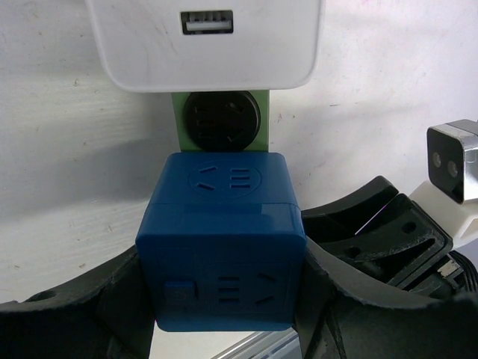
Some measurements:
(1) Does the blue cube plug surpass 3 centimetres in width?
Solution: Yes
(2) Is the green socket strip farther from the camera than the white adapter seen at 160,45, or is it the other way around?
Solution: The green socket strip
(3) What's the depth to the blue cube plug in cm?
Solution: About 10 centimetres
